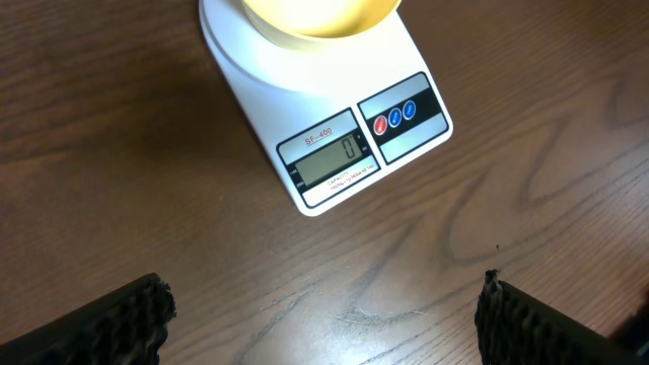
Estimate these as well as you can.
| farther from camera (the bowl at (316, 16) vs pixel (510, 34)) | pixel (510, 34) |
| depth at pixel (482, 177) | 301 mm |
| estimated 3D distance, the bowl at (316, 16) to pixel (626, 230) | 362 mm |
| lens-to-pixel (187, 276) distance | 244 mm |
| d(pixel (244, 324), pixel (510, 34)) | 360 mm |
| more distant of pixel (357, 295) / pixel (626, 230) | pixel (626, 230) |
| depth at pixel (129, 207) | 241 mm |
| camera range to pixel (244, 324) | 249 mm |
